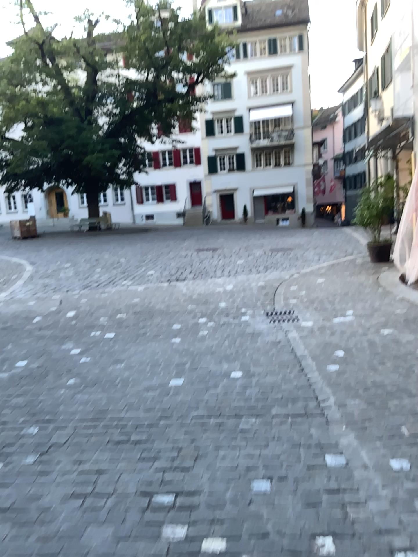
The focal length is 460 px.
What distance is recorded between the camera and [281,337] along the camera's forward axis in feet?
15.2

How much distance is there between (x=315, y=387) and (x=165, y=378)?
1.17 metres

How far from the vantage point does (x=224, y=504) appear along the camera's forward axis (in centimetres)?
207

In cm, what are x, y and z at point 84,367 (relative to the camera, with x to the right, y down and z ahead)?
(-106, 82, 400)

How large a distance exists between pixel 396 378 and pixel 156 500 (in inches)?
78.0

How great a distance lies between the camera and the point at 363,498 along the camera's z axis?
6.79 feet

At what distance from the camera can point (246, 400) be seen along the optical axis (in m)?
3.20

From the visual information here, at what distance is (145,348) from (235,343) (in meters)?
0.87

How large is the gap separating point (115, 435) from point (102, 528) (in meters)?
0.84

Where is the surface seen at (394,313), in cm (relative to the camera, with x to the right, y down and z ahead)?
(193, 42, 480)

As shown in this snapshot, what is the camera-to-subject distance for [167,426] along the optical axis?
2.86 metres

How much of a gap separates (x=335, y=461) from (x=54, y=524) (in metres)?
1.37

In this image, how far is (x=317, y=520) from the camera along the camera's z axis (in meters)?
1.95

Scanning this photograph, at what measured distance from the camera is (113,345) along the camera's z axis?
4.61 m

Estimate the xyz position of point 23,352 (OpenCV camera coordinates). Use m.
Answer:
(-1.78, 0.77, 4.47)

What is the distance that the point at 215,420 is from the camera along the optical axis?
9.58 ft

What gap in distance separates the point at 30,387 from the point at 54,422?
723 millimetres

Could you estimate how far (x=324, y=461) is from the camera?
2.39 meters
